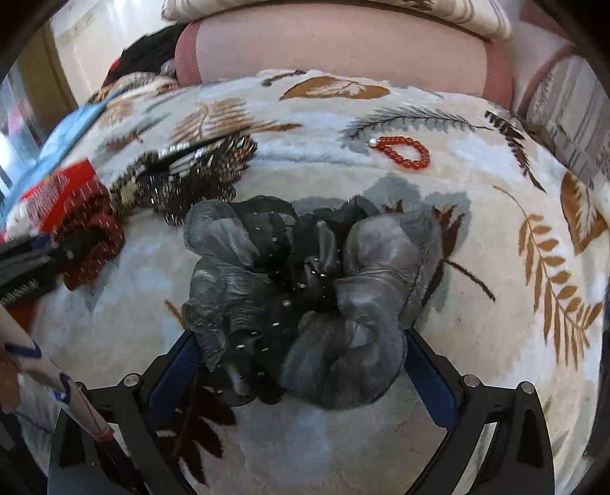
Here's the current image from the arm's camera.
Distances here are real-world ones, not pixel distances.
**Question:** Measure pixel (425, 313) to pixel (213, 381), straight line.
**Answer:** The distance separating pixel (425, 313) and pixel (213, 381) is roughly 0.113 meters.

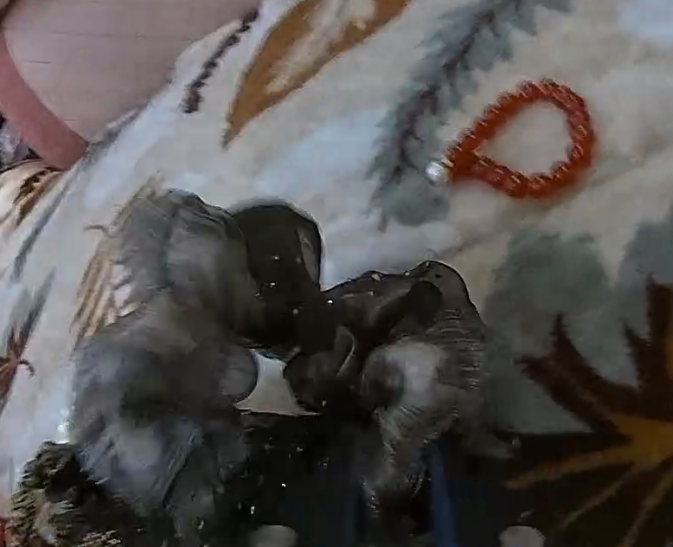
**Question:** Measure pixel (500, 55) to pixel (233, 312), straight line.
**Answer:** The distance separating pixel (500, 55) and pixel (233, 312) is roughly 0.144 meters.

